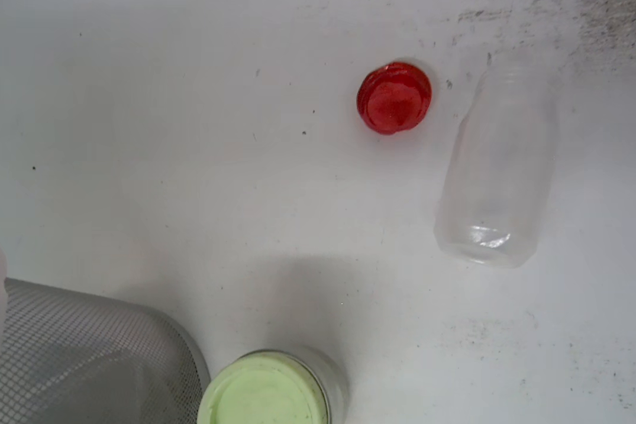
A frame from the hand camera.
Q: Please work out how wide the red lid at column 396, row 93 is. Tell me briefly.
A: 2.6 inches wide.
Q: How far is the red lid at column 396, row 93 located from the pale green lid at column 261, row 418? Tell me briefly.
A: 11.2 inches or so.
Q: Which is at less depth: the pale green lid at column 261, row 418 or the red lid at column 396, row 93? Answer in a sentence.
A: The pale green lid is nearer.
